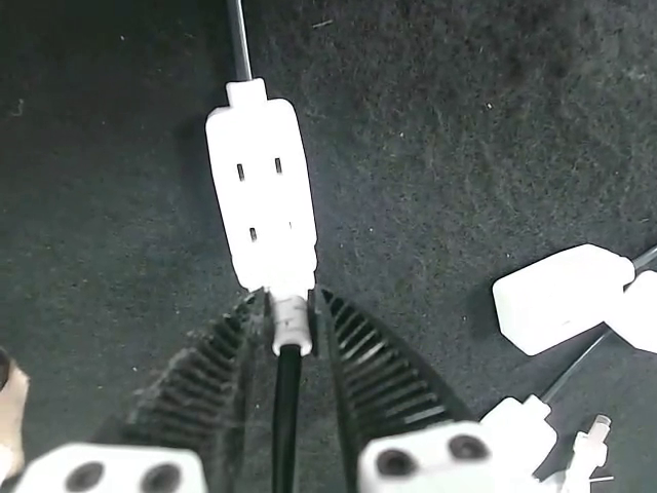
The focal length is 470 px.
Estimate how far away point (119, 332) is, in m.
0.18
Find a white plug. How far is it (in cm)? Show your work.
Pixel: (565, 295)
Endpoints: (500, 324), (631, 265)
Size in pixels = sqrt((631 - 500)^2 + (324 - 265)^2) = 144 px
Physical size ≈ 5.8 cm
Depth = focal length * physical size / size in pixels = 470 * 5.8 / 144 = 18.9 cm
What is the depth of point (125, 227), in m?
0.16
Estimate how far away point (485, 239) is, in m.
0.19
